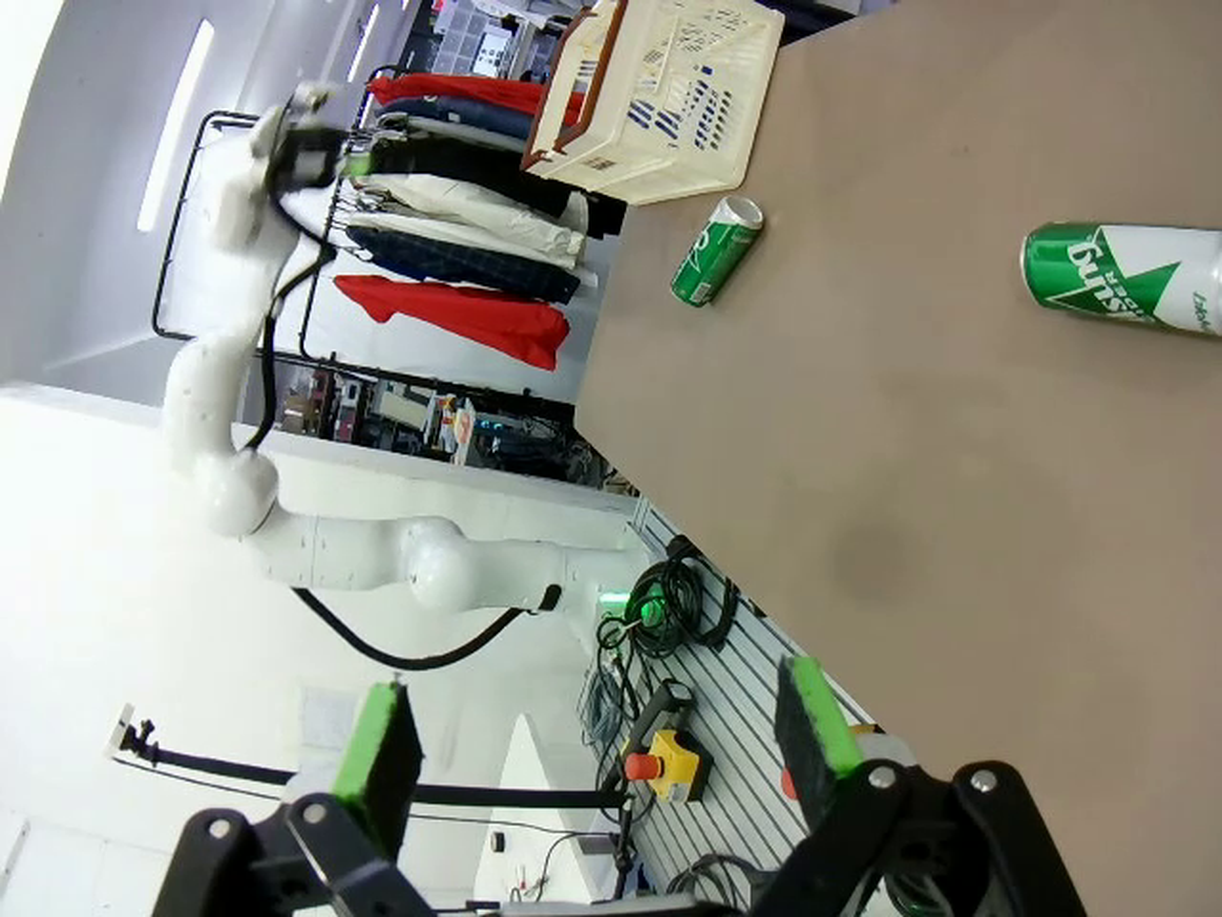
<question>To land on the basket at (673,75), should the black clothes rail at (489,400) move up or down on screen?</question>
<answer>up</answer>
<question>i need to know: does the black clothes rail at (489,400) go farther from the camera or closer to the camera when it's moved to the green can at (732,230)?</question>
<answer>closer</answer>
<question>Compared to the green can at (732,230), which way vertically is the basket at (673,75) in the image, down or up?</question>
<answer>up</answer>
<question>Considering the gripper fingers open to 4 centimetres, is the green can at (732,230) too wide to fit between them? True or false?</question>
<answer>true</answer>
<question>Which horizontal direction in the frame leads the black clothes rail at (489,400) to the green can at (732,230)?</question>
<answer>right</answer>
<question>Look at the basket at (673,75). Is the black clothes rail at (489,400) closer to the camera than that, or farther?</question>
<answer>farther</answer>
